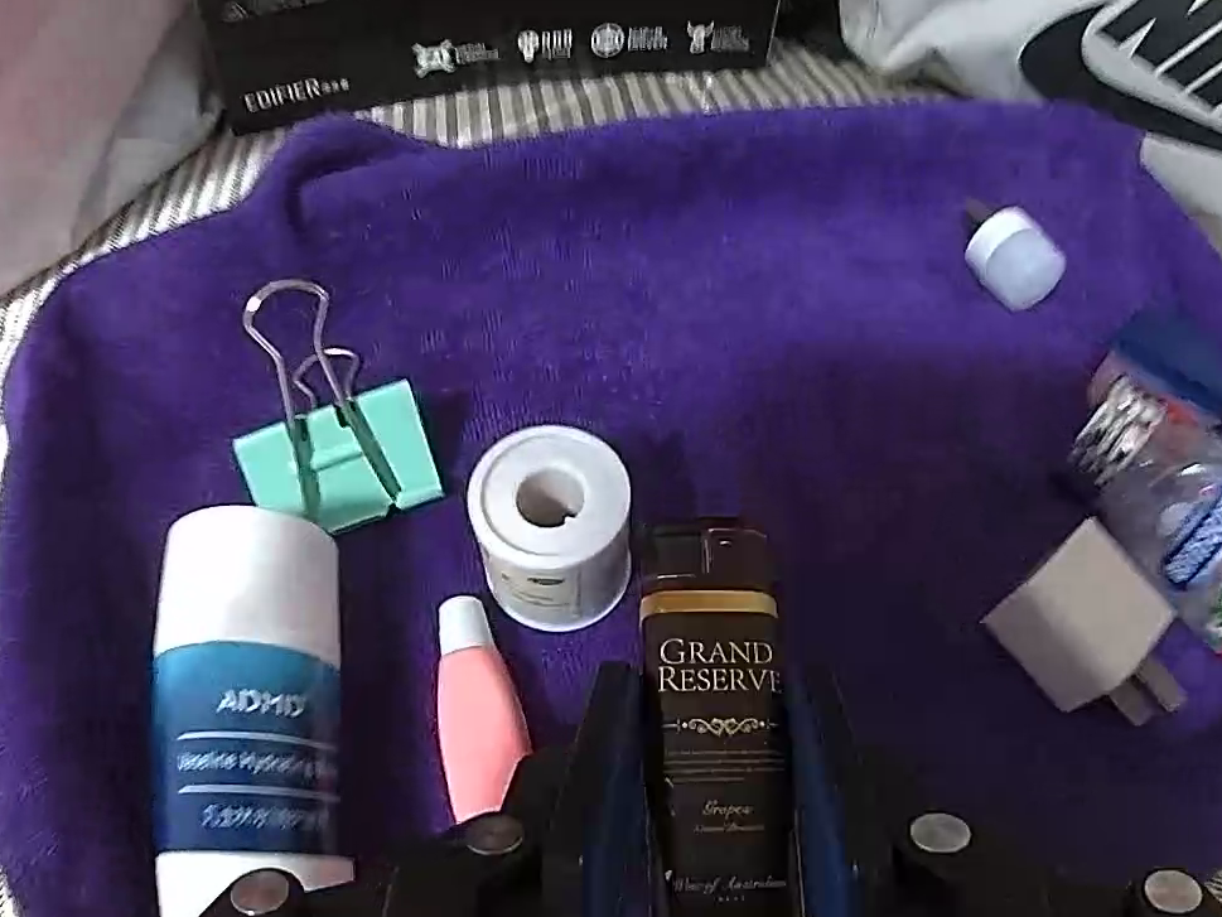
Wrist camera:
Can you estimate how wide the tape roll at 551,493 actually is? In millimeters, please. about 27 millimeters
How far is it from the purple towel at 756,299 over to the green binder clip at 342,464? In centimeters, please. about 11.2 centimeters
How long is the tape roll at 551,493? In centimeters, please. about 4.0 centimeters
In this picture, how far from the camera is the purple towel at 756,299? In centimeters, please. about 20.0 centimeters
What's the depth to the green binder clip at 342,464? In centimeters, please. about 14.8 centimeters
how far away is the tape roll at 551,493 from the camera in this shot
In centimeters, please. about 13.7 centimeters
